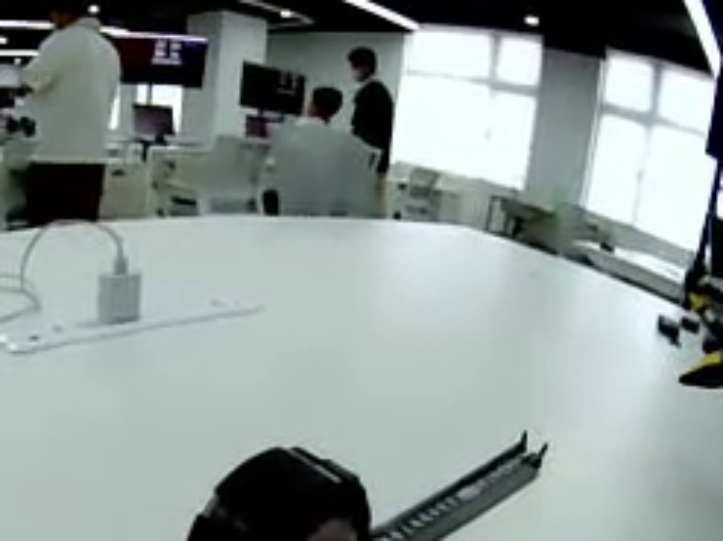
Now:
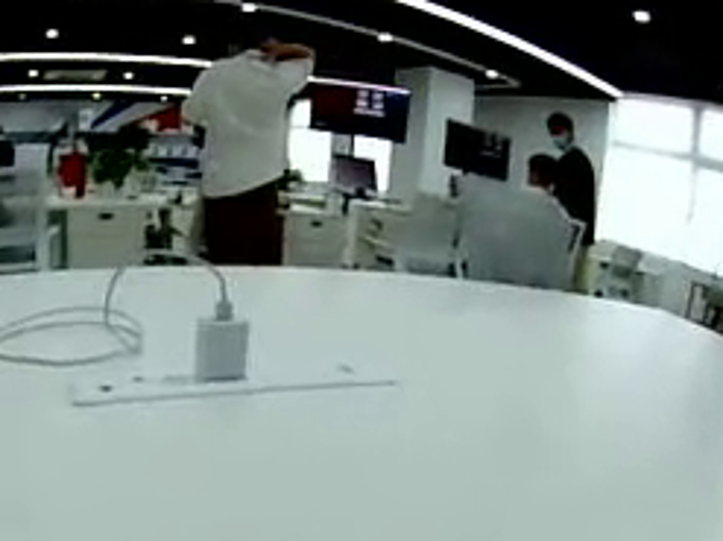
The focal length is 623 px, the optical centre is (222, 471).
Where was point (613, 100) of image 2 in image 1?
[408, 32]
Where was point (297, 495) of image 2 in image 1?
[221, 396]
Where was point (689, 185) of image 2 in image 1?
[486, 107]
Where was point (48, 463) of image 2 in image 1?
[22, 399]
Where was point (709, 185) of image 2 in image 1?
[507, 106]
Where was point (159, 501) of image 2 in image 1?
[125, 412]
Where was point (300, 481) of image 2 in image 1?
[218, 387]
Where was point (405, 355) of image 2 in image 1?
[255, 288]
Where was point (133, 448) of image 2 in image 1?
[82, 380]
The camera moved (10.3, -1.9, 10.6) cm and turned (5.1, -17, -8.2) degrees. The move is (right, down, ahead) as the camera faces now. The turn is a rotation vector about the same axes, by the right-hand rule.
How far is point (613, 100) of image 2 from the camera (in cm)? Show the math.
Match in image 1: (408, 32)
Lens distortion: too large to triangulate
Depth ≈ 467.9 cm
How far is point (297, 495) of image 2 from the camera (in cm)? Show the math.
Match in image 1: (221, 396)
Lens distortion: small
Without the rotation = (221, 396) rotated by (-5.1, 17, 8.2) degrees = (418, 464)
Shift in x = 418 - 297 = 121 px
Pixels from centre = 418 - 222 = 196 px
Depth = (focal length × move right - pixels from centre × move ahead) / shift = (623 × 10.3 - 196 × 10.6) / 121 = (6416.9 - 2077.6) / 121 = 4339.3 / 121 = 35.9 cm
